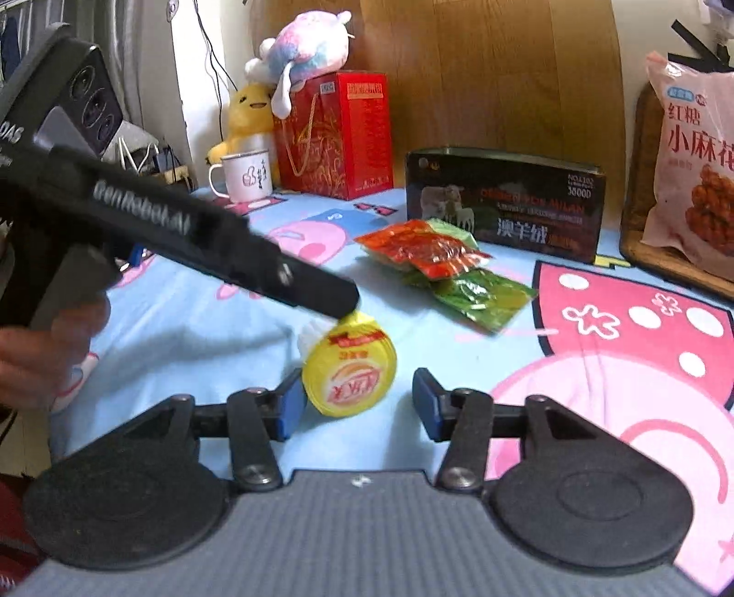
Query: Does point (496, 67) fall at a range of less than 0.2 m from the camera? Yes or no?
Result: no
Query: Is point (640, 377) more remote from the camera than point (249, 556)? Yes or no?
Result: yes
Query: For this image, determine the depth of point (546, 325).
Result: 0.192 m
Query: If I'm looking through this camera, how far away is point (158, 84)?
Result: 0.710 m
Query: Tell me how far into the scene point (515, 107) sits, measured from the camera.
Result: 0.377 m
